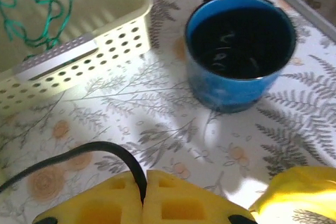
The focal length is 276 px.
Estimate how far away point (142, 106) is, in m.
0.301
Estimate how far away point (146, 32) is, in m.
0.292
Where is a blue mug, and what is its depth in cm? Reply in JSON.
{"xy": [222, 89], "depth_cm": 22.9}
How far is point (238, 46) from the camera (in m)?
0.288
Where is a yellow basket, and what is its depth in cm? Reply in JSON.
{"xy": [55, 57], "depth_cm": 24.8}
